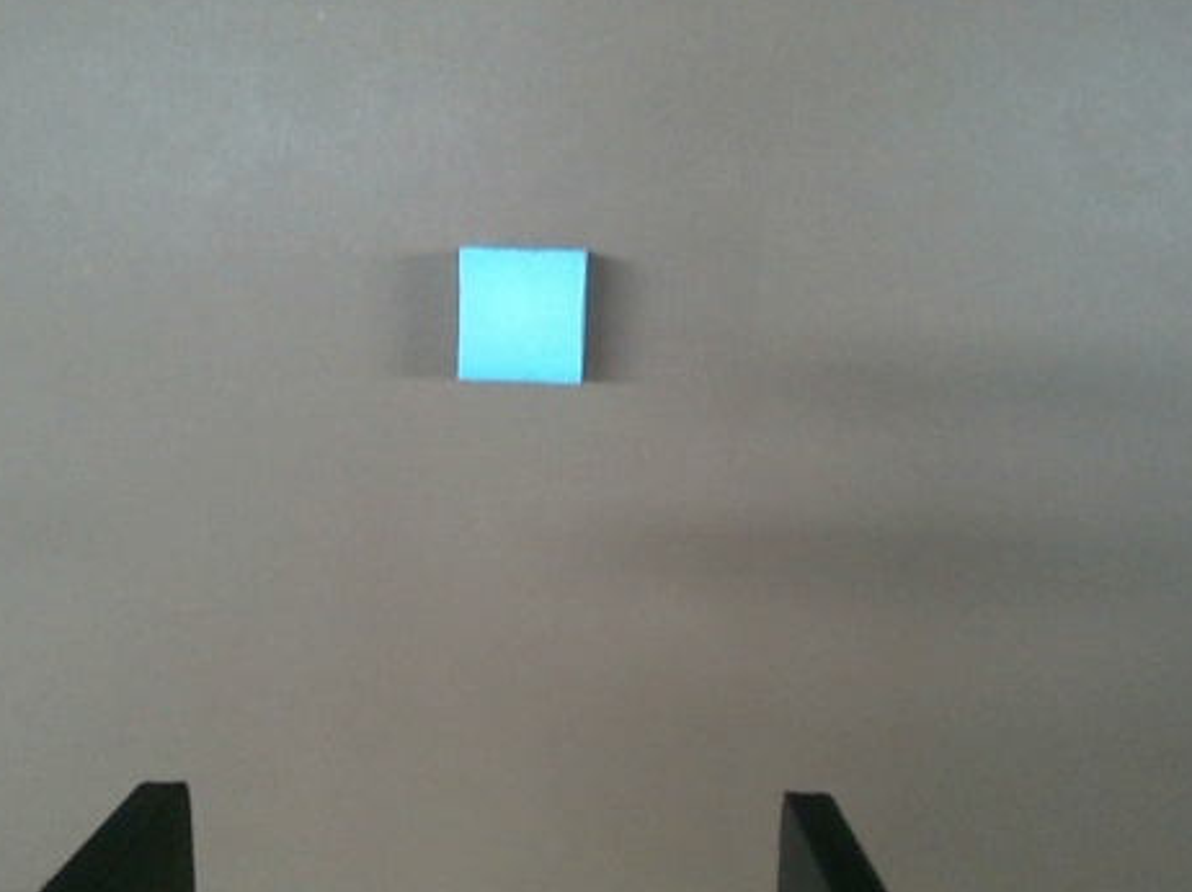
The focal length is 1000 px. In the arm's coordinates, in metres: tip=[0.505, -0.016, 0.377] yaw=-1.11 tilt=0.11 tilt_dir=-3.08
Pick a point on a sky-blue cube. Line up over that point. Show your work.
Sky-blue cube: at (522, 292)
Where the gripper would land: (561, 452)
Gap right in the image ≈ -0.015 m
Gap up in the image ≈ 0.084 m
Image right, in the arm's axes = (cos(yaw), sin(yaw)) = (cos(-1.11), sin(-1.11)) = (0.445, -0.896)
Image up, in the arm's axes = (-sin(yaw), cos(yaw)) = (0.896, 0.445)
Move = gap right * image right + gap up * image up = -0.015 * (0.445, -0.896) + 0.084 * (0.896, 0.445) = (0.069, 0.051) m
New position = tip + move = (0.505, -0.016) + (0.069, 0.051) = (0.574, 0.035) m
Distance to move = sqrt(0.069^2 + 0.051^2) = 0.086 m
Lined up before moving (within 0.02 m)? 0.086 >= 0.02, so no
